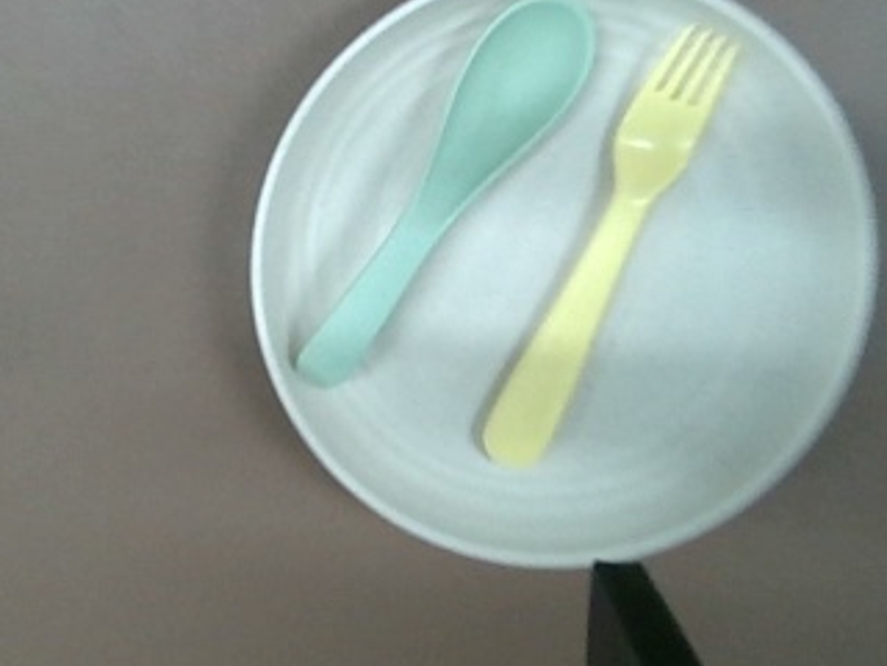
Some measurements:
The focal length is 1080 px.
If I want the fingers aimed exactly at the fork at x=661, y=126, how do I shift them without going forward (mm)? 115 millimetres right and 74 millimetres up should do it.
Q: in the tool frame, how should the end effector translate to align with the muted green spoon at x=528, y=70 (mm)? 69 millimetres right and 92 millimetres up in the tool frame.
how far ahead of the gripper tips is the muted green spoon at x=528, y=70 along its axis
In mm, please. The muted green spoon at x=528, y=70: 187 millimetres.
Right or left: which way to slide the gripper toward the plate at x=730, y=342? I'm going with right.
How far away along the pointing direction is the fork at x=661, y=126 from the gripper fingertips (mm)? Approximately 195 millimetres.
